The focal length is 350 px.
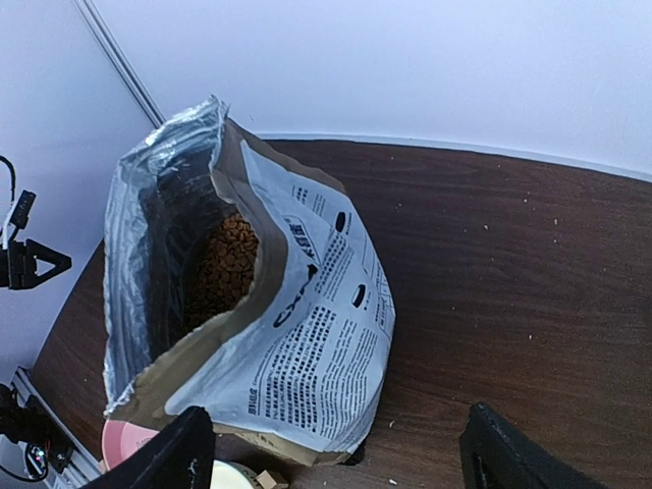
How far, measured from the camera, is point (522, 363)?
0.350 metres

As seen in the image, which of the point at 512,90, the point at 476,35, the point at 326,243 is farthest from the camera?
the point at 512,90

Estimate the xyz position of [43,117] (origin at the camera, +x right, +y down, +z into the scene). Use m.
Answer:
(-0.624, -0.270, 0.534)

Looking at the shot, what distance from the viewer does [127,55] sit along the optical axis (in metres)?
0.661

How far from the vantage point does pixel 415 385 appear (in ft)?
1.221

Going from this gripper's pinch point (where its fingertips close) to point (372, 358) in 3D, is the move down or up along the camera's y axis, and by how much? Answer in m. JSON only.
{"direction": "down", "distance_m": 0.037}

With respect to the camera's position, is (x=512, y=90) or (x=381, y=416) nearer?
(x=381, y=416)

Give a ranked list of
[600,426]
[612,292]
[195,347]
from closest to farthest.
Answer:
[195,347] < [600,426] < [612,292]

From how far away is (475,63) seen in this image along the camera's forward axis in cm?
45.4

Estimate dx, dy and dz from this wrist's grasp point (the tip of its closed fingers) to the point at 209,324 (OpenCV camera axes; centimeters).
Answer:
(-5.5, -1.8, 5.1)

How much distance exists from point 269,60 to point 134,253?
20.72 inches

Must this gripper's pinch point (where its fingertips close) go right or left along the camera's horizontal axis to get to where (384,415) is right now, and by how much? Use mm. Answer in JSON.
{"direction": "right", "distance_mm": 60}

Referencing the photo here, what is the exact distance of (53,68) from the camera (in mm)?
523

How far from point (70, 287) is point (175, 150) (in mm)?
674

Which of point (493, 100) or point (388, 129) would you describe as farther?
point (388, 129)

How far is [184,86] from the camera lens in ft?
2.304

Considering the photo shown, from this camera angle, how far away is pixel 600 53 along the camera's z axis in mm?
343

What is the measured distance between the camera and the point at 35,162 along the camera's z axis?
538 millimetres

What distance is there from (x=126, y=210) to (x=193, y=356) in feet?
0.366

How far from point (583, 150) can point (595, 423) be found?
0.446 metres

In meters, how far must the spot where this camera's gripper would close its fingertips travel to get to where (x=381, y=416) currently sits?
0.311

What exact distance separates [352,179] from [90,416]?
0.618m

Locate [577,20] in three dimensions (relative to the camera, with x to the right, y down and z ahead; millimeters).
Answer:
(341, -307, 325)

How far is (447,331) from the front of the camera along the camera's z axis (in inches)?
15.71

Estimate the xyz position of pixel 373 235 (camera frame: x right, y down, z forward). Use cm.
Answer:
(6.2, -0.9, 50.8)

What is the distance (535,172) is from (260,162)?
0.481 meters

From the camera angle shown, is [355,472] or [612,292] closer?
[355,472]
